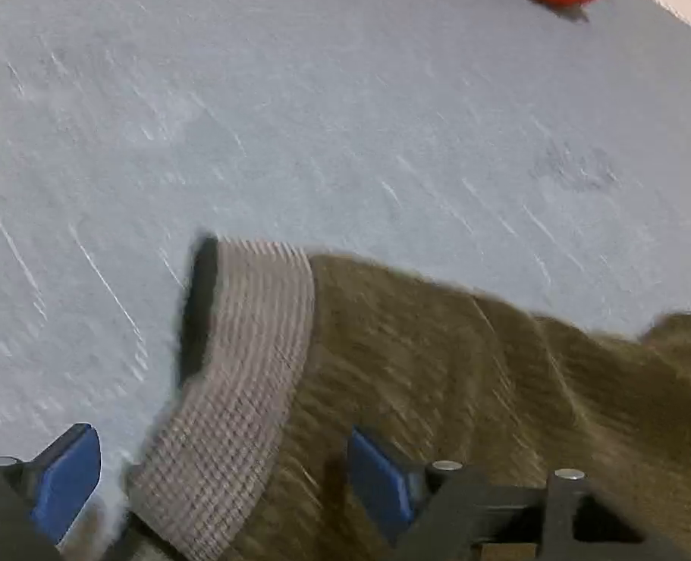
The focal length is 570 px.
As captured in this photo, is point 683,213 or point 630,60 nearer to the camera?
point 683,213

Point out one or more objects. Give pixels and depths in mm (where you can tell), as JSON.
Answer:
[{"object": "grey-blue mattress", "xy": [90, 112], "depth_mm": 335}, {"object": "olive-brown pants", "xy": [546, 399]}]

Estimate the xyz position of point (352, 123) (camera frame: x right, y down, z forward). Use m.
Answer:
(0.008, -0.116, 0.409)

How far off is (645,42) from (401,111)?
2.373ft

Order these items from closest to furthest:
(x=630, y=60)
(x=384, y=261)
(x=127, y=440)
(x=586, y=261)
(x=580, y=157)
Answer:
(x=127, y=440), (x=384, y=261), (x=586, y=261), (x=580, y=157), (x=630, y=60)

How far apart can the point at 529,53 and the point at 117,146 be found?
19.58 inches

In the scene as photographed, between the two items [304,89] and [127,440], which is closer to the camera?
[127,440]

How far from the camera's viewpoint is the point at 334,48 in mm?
468

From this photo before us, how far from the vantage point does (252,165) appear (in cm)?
35.1

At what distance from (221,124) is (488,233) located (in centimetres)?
19.6

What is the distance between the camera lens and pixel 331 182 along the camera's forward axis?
0.36 metres

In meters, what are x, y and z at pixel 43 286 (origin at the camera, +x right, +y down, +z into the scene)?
(-0.151, 0.002, 0.257)

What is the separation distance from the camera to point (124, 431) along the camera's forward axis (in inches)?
9.06

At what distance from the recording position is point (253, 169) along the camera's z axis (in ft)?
1.15

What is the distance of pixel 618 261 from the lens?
425 millimetres

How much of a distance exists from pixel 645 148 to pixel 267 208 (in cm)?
47.5

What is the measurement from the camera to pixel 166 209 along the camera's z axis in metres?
0.31

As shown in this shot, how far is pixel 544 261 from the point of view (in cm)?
39.0
